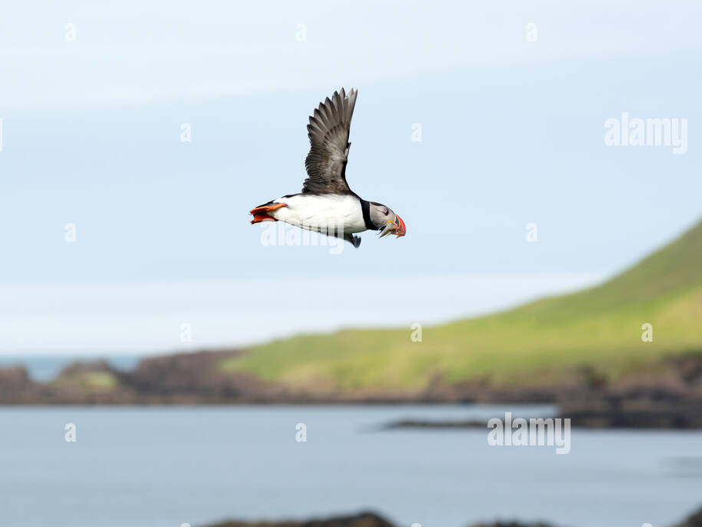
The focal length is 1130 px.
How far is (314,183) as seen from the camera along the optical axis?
9257 millimetres

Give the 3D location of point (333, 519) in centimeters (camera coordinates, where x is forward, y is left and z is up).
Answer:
(7350, 115, -1661)

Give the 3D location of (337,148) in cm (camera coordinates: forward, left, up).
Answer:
(930, 11, 95)

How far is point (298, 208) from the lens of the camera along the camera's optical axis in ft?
29.2

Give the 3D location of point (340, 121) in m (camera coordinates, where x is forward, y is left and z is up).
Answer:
(9.33, 0.09, 1.17)

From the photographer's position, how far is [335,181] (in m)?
9.21

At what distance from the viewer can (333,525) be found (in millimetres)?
73003

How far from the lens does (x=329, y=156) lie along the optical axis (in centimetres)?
932

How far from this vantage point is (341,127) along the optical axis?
366 inches

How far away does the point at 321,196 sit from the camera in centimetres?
906

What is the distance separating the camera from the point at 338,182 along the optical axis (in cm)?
918

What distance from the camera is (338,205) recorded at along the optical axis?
8.85 metres
